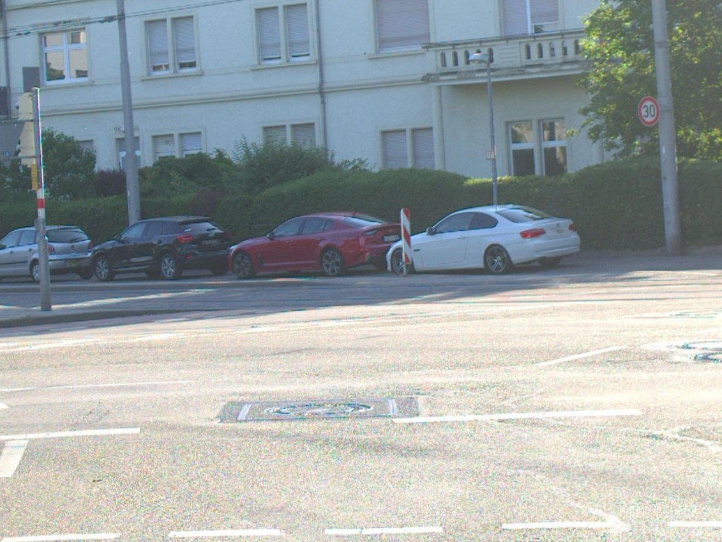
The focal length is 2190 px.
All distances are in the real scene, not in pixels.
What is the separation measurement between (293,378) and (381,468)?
16.9ft

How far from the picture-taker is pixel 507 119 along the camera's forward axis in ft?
226

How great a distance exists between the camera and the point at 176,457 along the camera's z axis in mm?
12035

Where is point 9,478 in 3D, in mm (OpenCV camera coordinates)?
(-1860, 1089, 11540)

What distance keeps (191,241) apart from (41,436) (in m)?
39.6

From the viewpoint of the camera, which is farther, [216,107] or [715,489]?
[216,107]

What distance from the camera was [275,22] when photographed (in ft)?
239

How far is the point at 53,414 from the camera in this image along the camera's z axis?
47.7 ft

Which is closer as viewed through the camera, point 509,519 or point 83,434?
point 509,519

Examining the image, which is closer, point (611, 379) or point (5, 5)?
point (611, 379)

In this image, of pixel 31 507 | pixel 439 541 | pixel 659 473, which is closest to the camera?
pixel 439 541

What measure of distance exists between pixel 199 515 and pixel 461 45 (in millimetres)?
58241

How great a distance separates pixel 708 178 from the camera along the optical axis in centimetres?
4514

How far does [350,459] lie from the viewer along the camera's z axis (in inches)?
467

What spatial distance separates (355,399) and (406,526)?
535 centimetres

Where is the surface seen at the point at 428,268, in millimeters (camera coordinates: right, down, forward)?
(1246, -53, 40832)

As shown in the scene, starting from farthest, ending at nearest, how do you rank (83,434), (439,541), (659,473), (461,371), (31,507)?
(461,371)
(83,434)
(659,473)
(31,507)
(439,541)

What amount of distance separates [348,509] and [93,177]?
5345 centimetres

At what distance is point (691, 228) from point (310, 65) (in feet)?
95.0

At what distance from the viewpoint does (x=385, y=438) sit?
12.6 meters

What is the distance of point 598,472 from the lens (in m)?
11.0

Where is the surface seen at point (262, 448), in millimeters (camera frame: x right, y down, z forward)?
(-559, 994, 12385)

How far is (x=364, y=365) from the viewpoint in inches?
692
